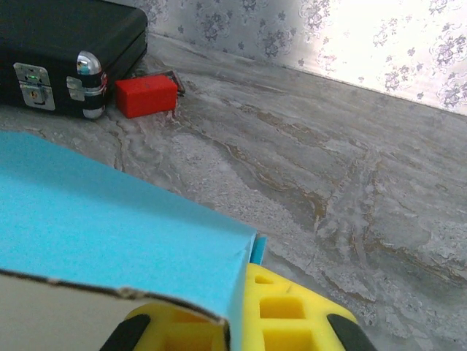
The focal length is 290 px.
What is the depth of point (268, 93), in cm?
42.5
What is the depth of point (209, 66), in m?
0.46
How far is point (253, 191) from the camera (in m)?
0.26
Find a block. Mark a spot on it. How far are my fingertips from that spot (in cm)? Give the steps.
Where the fingertips would meet: pixel (237, 283), depth ~ 9.3 cm
Block: pixel (146, 95), depth ~ 29.9 cm
Ahead = object depth - fingertip depth = 29.9 - 9.3 = 20.6 cm
Right of the fingertips ~ -9.4 cm
Down from the fingertips ~ -12.0 cm
Straight-line distance = sqrt(ahead**2 + right**2 + down**2) = sqrt(20.6**2 + (-9.4)**2 + (-12.0)**2) = 25.6 cm
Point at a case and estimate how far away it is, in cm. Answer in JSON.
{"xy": [66, 51], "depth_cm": 24.7}
